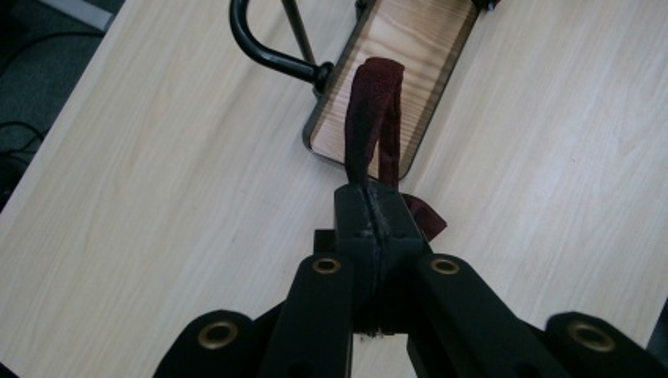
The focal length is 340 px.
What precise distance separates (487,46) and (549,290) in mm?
224

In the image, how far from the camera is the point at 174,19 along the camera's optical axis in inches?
14.64

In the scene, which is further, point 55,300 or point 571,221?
point 55,300

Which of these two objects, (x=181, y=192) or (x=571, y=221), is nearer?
(x=571, y=221)

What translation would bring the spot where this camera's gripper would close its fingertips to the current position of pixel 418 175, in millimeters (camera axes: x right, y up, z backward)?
(67, 20, -197)

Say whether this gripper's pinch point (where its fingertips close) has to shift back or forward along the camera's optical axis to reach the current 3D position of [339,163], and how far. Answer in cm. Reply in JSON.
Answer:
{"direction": "forward", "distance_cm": 18.3}

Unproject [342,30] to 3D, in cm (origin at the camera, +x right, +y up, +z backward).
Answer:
(0.8, 15.9, -34.2)

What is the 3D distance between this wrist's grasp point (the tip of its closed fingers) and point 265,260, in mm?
225

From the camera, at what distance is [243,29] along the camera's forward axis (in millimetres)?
144

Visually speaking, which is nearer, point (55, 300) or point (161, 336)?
point (161, 336)

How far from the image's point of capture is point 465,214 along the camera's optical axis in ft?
0.98

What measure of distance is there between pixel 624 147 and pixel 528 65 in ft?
0.35

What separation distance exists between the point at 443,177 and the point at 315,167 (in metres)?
0.12

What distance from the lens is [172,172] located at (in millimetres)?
346

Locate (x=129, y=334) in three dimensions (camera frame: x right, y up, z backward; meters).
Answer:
(-0.198, -0.141, -0.328)

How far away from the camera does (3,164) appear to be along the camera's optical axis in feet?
3.66

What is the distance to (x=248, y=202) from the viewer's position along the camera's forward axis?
12.96 inches

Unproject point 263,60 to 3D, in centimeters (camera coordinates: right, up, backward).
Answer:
(-2.9, 5.4, -14.3)

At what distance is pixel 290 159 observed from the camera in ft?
1.08

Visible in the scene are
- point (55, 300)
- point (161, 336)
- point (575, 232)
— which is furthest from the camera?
point (55, 300)

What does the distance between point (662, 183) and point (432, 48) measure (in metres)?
0.22

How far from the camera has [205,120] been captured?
349 mm

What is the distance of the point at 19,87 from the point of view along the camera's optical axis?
1.16 m

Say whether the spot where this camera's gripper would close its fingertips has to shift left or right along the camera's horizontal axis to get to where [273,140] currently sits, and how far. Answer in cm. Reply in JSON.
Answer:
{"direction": "left", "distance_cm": 6.9}

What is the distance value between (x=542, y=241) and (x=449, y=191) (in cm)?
8.6

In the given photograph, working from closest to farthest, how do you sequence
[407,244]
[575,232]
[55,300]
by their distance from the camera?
[407,244], [575,232], [55,300]

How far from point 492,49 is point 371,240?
309mm
